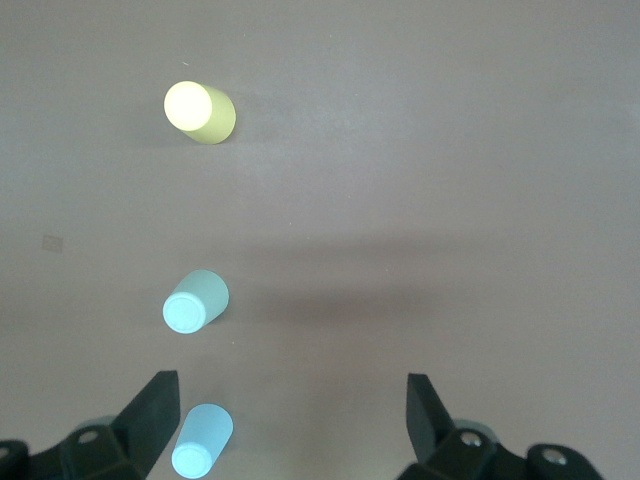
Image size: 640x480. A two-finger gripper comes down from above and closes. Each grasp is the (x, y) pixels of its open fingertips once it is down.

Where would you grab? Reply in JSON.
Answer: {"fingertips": [[186, 143], [213, 81]]}

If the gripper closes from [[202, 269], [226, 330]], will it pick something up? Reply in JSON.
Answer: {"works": false, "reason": "slips"}

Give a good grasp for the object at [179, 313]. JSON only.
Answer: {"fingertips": [[172, 282], [216, 326]]}

